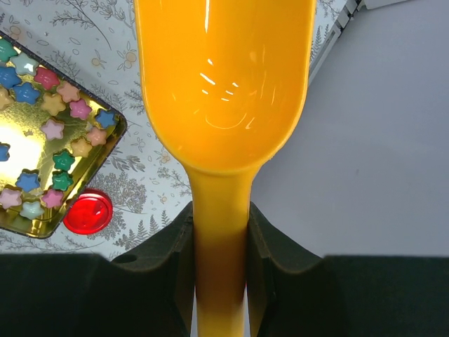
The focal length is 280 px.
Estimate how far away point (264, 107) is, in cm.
10.7
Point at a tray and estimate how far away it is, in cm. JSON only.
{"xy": [31, 147], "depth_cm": 31.2}
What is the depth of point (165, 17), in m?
0.099
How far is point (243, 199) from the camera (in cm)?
10.8
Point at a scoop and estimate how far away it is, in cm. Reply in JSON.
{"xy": [225, 62], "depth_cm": 10.8}
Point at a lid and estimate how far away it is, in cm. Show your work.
Location: (89, 214)
Edges: (76, 233), (105, 194)
Apparent size = √((105 - 76)² + (233 - 194)²) = 49 px
True size ≈ 6.4 cm
Distance from the camera = focal length · true size / apparent size = 280 · 6.4 / 49 = 36.6 cm
